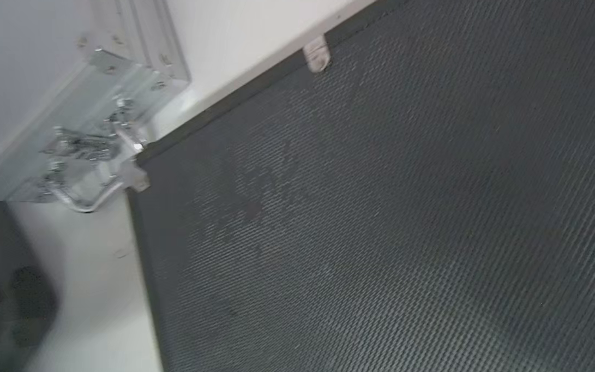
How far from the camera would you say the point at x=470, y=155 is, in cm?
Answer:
16.7 centimetres
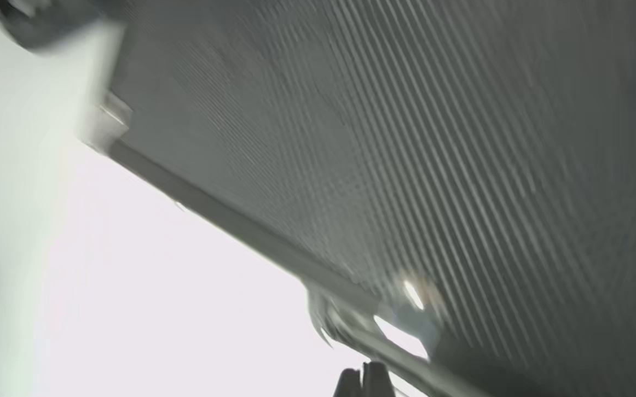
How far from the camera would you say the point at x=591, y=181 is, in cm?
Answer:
8.1 centimetres
